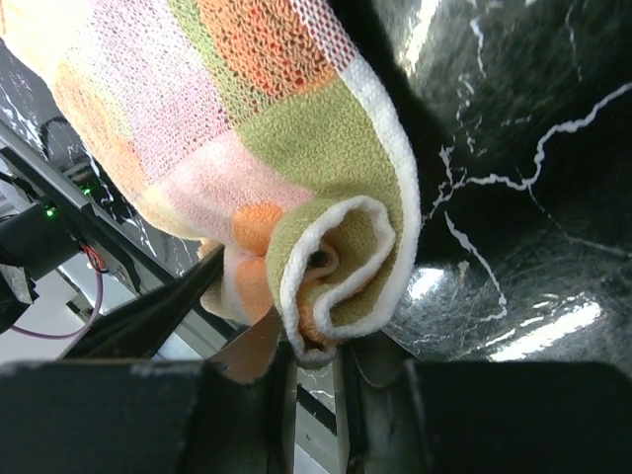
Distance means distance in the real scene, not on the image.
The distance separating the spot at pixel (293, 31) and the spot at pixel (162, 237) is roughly 21.7 centimetres.
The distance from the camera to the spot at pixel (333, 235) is 10.9 centimetres.
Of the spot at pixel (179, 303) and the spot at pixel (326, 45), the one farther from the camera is the spot at pixel (179, 303).
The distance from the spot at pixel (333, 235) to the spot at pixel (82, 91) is 11.9 centimetres.
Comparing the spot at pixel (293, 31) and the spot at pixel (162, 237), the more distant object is the spot at pixel (162, 237).
